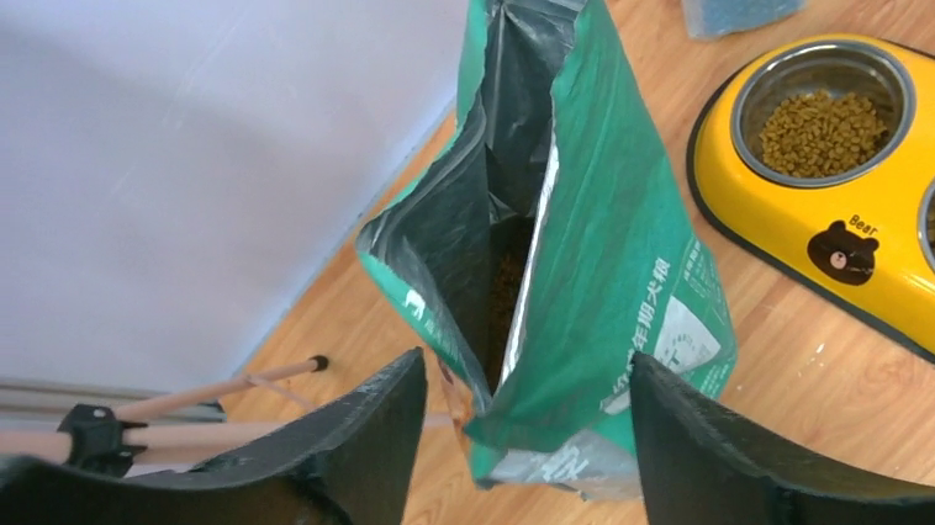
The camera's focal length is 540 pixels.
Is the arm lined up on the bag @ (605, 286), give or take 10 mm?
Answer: no
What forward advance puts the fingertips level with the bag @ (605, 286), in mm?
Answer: 34
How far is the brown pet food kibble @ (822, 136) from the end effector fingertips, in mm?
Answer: 416
